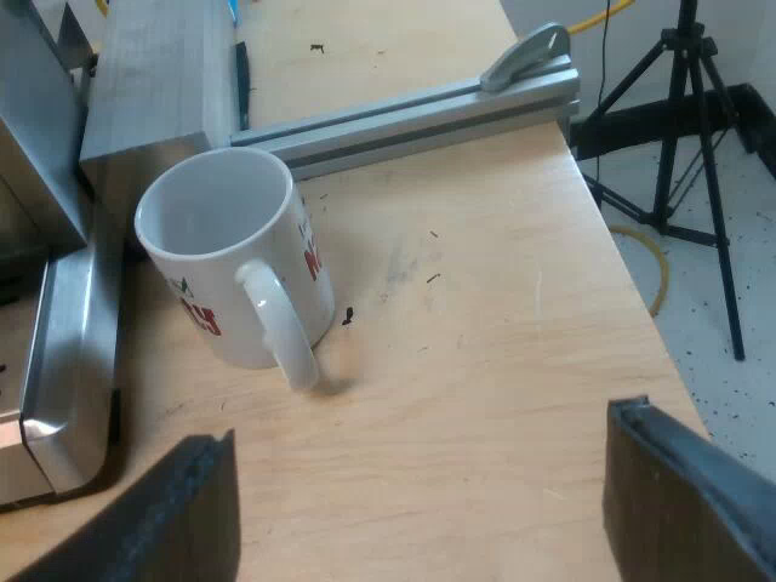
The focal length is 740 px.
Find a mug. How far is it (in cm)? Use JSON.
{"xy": [229, 255], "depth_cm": 34.4}
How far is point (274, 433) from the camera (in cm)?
38.9
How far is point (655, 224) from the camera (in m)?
1.362
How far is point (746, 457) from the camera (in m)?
1.089
